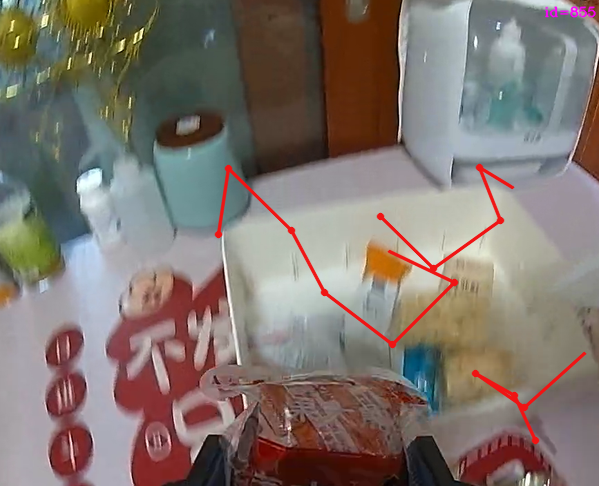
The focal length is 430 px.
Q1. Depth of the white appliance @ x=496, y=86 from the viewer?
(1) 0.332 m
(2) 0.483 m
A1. 2

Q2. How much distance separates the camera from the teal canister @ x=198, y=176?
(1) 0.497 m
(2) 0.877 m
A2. 1

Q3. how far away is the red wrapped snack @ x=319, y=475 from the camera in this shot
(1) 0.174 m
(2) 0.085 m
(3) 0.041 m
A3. 2

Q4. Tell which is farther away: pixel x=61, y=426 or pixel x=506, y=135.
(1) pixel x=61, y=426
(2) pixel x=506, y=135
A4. 2

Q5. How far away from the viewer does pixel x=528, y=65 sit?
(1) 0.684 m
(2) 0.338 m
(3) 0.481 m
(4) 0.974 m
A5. 3

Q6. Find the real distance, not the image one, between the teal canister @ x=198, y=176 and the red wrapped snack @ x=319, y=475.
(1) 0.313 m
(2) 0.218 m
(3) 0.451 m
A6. 3

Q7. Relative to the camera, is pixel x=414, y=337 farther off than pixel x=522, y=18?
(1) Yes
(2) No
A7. 2

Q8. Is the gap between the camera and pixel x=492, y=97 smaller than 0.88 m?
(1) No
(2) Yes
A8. 2

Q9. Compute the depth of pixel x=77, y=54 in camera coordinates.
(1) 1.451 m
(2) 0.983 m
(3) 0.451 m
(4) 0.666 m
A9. 3

